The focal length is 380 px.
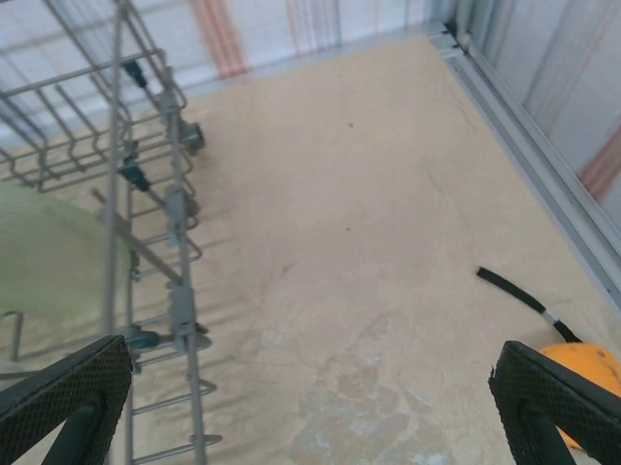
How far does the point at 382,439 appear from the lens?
246 mm

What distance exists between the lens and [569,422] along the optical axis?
0.225 feet

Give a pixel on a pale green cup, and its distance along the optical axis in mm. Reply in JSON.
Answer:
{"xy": [44, 257], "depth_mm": 216}

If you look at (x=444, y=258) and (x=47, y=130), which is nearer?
(x=444, y=258)

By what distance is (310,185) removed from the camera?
356mm

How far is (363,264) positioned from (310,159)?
0.123m

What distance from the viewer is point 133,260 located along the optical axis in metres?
0.298

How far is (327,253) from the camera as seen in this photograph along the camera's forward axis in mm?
319

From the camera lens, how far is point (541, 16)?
1.177 ft

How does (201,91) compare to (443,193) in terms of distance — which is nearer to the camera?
(443,193)

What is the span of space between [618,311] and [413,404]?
158 millimetres

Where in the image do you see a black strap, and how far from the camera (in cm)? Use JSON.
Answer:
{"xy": [514, 291], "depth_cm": 27.7}

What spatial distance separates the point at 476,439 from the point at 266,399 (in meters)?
0.139

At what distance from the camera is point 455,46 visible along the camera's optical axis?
445 mm

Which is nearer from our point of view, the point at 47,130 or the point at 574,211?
the point at 574,211

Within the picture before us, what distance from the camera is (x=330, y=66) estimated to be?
17.30 inches

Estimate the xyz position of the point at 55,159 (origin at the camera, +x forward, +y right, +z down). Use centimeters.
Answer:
(42.9, -28.6, -8.0)

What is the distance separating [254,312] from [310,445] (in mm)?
103

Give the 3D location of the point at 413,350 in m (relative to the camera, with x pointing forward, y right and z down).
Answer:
(0.270, 0.075, 0.085)
